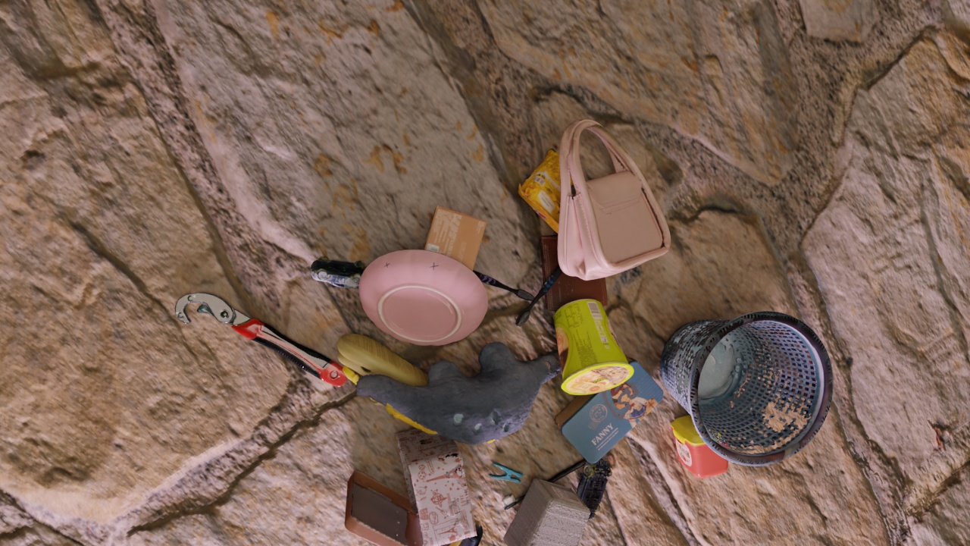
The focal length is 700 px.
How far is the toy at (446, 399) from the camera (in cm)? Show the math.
Endpoints: (376, 401), (556, 354)
Actual size ~ 27.5 cm
Size in the image = sqrt((556 - 376)**2 + (401 - 354)**2) = 186 px
Distance from the camera = focal length * actual size / size in the image = 700 * 27.5 / 186 = 103.5 cm
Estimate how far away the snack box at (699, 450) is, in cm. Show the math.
Endpoints: (671, 421), (716, 475)
Actual size ~ 11.6 cm
Size in the image = sqrt((716 - 671)**2 + (475 - 421)**2) = 70 px
Distance from the camera = focal length * actual size / size in the image = 700 * 11.6 / 70 = 116.0 cm
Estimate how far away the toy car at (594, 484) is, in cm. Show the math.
Endpoints: (609, 461), (589, 518)
Actual size ~ 10.0 cm
Size in the image = sqrt((609 - 589)**2 + (518 - 461)**2) = 60 px
Distance from the camera = focal length * actual size / size in the image = 700 * 10.0 / 60 = 116.7 cm
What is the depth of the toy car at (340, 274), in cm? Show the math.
Endpoints: (310, 268), (362, 274)
Actual size ~ 7.9 cm
Size in the image = sqrt((362 - 310)**2 + (274 - 268)**2) = 52 px
Distance from the camera = focal length * actual size / size in the image = 700 * 7.9 / 52 = 106.3 cm
